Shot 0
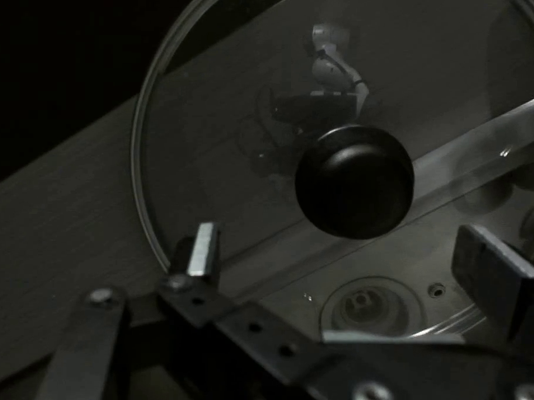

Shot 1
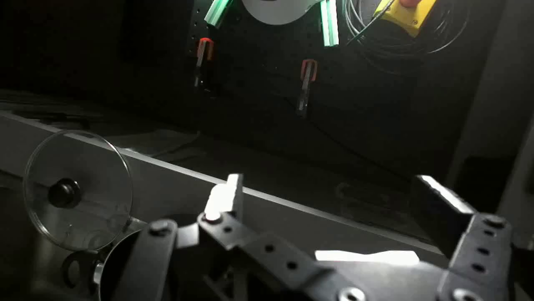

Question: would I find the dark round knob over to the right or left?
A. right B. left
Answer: B. left

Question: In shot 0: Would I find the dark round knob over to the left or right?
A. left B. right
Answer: B. right

